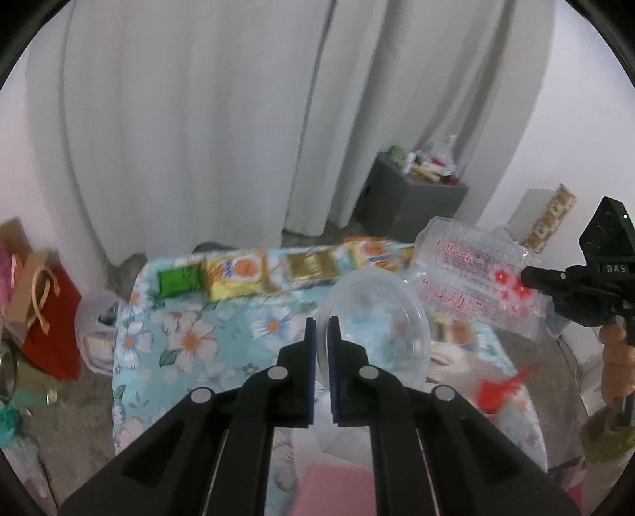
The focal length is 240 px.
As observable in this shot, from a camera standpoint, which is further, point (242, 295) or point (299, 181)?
point (299, 181)

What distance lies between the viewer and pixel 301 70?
0.655 m

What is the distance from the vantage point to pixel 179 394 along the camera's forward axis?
0.207 meters

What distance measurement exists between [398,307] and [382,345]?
2.4 cm

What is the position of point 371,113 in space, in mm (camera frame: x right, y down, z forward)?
(224, -636, 854)

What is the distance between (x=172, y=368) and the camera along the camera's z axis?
22.4 cm

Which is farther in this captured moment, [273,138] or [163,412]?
[273,138]

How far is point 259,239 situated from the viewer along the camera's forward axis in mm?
1119

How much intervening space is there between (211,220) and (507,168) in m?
1.590

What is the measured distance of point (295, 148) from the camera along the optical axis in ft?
2.963

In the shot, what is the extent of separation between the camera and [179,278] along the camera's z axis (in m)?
0.310

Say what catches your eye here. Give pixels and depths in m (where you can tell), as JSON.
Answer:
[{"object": "clear plastic cup", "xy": [376, 321]}, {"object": "flowered tablecloth", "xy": [179, 337], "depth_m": 0.253}, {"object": "clear printed bag", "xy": [476, 278]}]

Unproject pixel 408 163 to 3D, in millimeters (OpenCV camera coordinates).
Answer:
(425, -483, 1012)

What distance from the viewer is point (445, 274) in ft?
0.582

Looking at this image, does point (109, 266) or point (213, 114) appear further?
point (109, 266)

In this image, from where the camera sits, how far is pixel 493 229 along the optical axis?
1.446 meters

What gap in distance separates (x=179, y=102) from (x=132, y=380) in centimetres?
80.6

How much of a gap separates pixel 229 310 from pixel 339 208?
3.423ft
